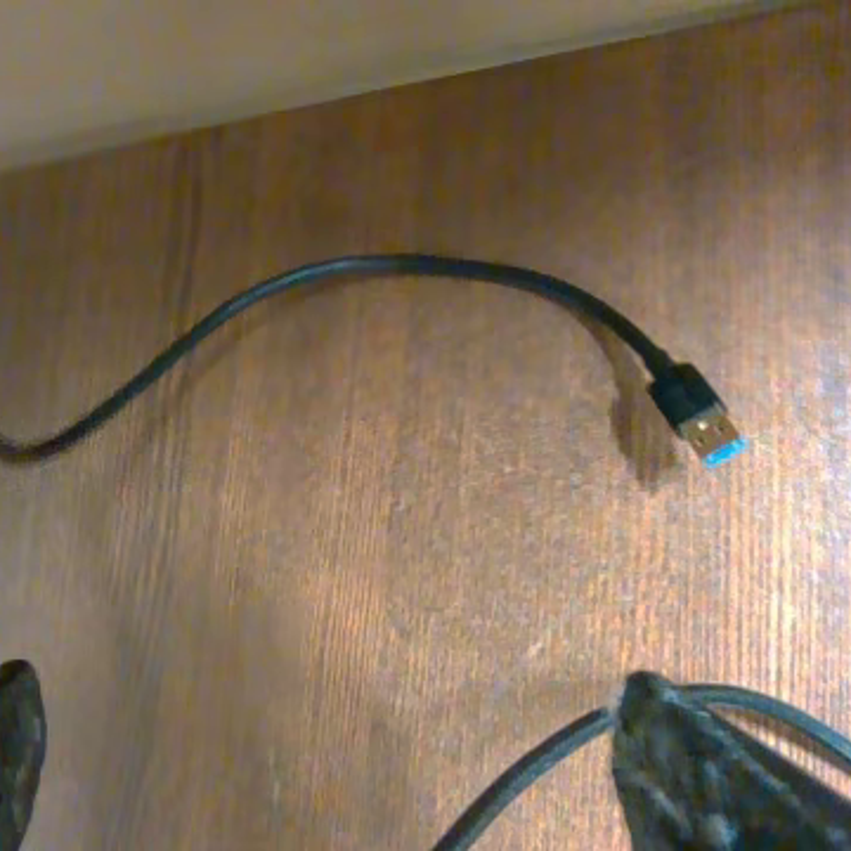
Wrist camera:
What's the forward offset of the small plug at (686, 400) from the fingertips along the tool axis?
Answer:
13.9 cm more.
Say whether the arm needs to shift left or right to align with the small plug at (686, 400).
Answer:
Going by the photo, right.
